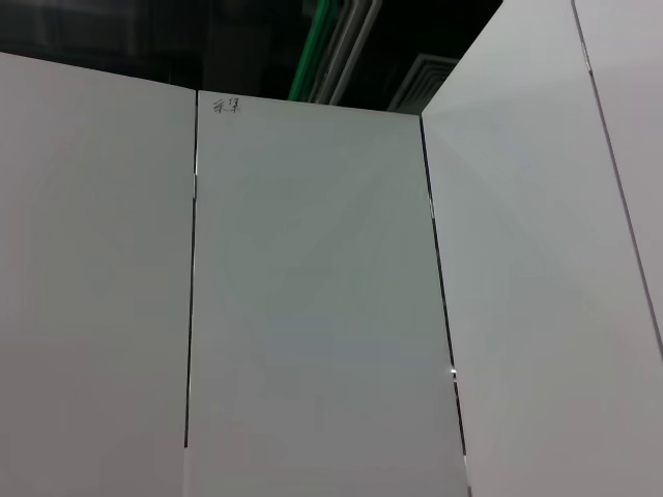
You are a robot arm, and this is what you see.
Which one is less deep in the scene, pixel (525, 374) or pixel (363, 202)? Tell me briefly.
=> Should be pixel (525, 374).
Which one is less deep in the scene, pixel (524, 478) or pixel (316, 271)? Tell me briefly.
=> Should be pixel (524, 478).
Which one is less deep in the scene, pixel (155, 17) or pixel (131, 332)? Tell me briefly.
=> Should be pixel (131, 332).
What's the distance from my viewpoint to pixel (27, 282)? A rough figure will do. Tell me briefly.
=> About 78 cm.
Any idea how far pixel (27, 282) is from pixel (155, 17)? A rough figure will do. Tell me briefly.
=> approx 198 cm
